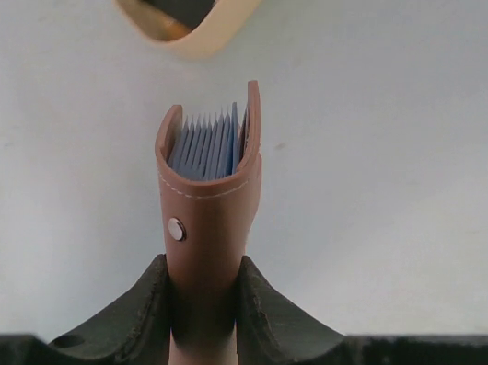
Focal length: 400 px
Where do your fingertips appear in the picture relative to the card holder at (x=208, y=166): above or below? Below.
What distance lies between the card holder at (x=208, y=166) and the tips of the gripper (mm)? Approx. 53 millimetres.
